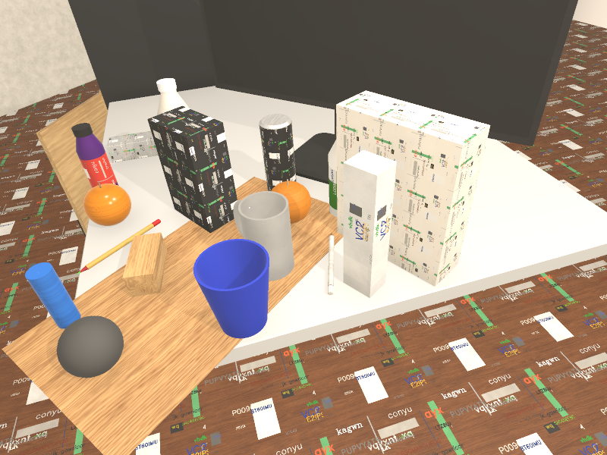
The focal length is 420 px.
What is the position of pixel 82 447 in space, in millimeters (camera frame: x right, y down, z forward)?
(-689, 684, 1308)

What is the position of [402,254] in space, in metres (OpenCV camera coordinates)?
(0.134, 0.037, 0.570)

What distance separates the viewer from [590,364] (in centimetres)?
143.0

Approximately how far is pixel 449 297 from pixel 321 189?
0.297 meters

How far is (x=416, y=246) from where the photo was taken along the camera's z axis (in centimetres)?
54.4

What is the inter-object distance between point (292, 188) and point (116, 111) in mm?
705

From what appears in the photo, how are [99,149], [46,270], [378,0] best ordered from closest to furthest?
1. [46,270]
2. [378,0]
3. [99,149]

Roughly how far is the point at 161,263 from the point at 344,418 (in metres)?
0.974

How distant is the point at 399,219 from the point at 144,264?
345 millimetres

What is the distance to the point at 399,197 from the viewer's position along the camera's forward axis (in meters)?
0.524

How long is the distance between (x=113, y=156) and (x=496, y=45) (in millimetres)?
730

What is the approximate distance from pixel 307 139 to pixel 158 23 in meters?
0.533

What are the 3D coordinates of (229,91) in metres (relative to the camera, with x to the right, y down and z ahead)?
(-0.206, -0.380, 1.172)

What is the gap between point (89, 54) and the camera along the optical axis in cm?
107.6

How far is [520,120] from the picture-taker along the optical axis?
607 mm

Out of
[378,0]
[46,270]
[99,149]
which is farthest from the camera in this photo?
[99,149]

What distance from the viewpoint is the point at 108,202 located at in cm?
66.4

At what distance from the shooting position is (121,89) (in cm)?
114.7

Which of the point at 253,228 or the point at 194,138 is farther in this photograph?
the point at 194,138

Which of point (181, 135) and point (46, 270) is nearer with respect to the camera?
point (46, 270)

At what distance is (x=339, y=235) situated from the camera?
64.9cm

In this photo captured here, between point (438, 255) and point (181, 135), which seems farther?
point (181, 135)

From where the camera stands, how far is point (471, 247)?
61.2 centimetres
